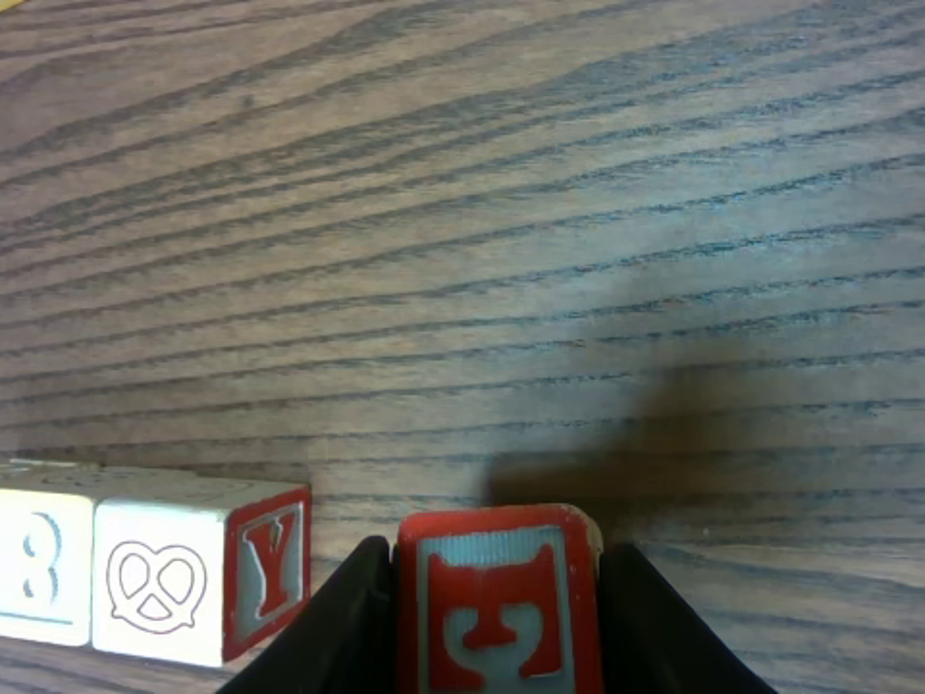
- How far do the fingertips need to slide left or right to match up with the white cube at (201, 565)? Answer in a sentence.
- It comes to 0.060 meters to the left.
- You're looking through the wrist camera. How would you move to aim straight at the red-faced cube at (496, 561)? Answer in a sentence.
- 0.003 meters to the left and 0.012 meters up should do it.
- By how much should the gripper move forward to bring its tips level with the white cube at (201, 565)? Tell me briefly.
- Looks like 0.017 meters.
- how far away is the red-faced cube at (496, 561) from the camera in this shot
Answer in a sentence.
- It's about 0.081 meters away.
